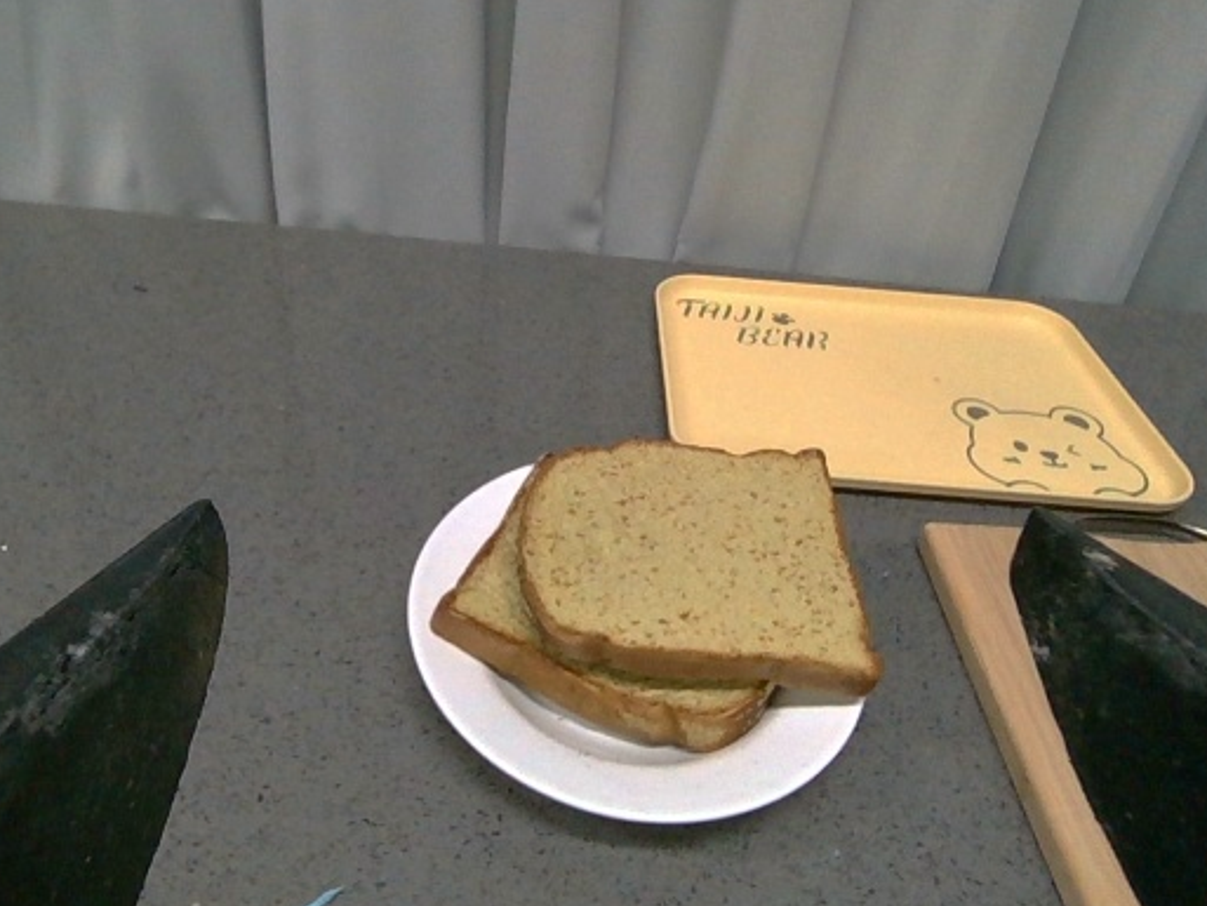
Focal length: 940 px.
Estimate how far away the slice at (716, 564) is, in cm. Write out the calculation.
Physical size: about 14.2 cm
Opposite edges: (520, 553), (853, 573)
Size in the image = sqrt((853 - 520)^2 + (573 - 553)^2) = 334 px
Depth = focal length * physical size / size in the image = 940 * 14.2 / 334 = 40.0 cm
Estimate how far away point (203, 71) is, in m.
0.717
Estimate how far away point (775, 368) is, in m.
0.641
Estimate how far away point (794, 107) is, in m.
0.676
